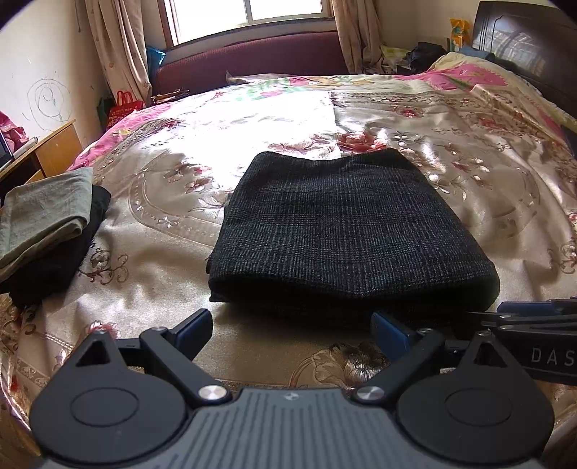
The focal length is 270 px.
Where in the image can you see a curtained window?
[249, 14]

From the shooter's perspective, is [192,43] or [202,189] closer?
[202,189]

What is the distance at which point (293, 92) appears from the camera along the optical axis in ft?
2.698

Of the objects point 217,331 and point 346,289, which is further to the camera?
point 217,331

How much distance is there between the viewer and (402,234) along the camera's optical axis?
198 millimetres

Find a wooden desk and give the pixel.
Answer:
(54, 152)

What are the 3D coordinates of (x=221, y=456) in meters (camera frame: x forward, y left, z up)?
(0.039, 0.014, -0.040)

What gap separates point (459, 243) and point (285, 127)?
18.53 inches

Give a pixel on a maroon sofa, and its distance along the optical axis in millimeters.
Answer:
[252, 54], 1725 millimeters

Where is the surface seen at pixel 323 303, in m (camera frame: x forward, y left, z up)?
(0.169, -0.021, -0.034)

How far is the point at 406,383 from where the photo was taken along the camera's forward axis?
6.4cm

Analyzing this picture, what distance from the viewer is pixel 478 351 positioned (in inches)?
2.78

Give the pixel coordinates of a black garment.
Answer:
(54,260)

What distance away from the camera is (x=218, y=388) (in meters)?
0.062

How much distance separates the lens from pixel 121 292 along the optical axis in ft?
0.813

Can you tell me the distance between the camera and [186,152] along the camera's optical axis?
0.475m

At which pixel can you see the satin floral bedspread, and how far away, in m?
(497, 201), 0.285 m

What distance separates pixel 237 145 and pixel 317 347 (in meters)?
0.425

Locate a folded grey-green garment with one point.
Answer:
(43, 216)

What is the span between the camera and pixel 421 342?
8.6cm

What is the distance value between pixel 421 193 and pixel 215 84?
218.9 centimetres

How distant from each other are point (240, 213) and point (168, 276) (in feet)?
0.344

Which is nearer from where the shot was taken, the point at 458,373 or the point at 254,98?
the point at 458,373
